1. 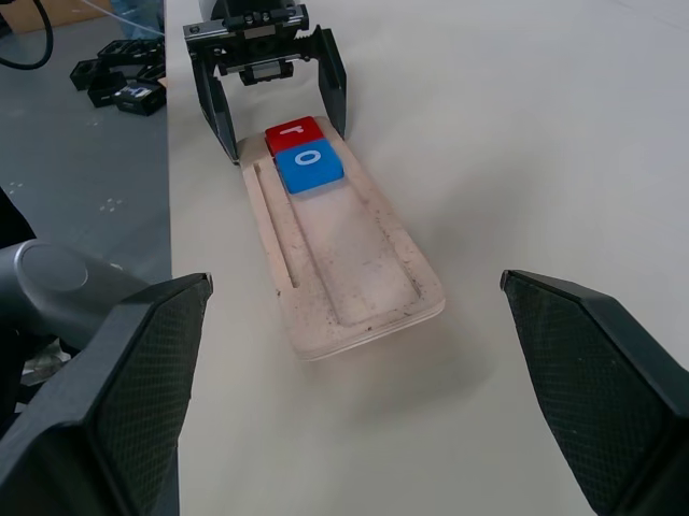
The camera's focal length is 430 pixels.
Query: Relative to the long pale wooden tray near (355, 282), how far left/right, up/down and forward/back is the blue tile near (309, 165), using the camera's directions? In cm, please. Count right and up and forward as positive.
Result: [-2.3, +6.1, +5.2]
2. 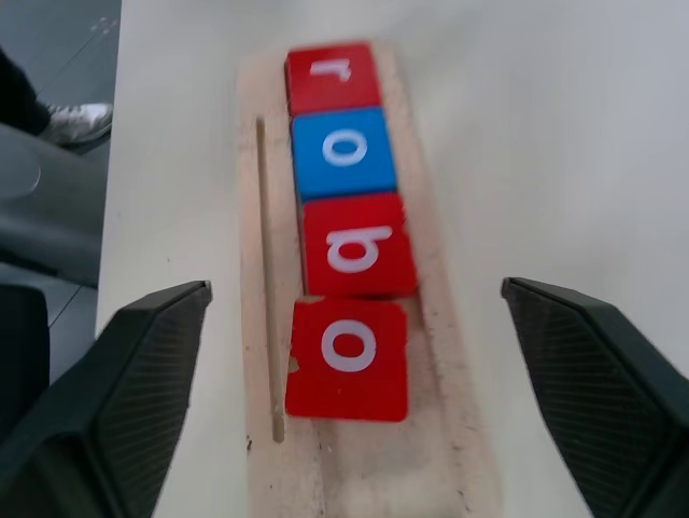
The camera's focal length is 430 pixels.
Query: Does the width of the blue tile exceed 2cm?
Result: Yes.
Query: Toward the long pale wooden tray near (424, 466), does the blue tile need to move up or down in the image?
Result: down
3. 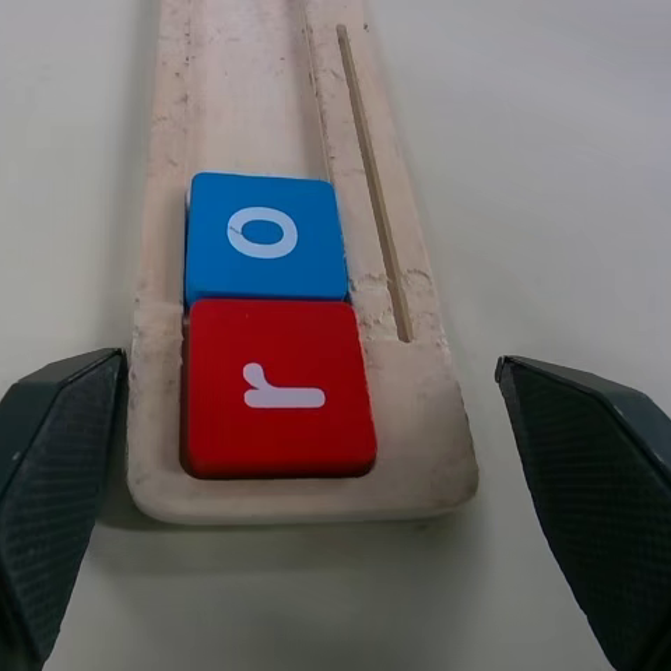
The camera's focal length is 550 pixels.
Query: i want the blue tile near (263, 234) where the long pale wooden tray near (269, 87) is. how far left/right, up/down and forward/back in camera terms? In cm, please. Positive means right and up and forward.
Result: [+0.1, +4.6, +3.9]
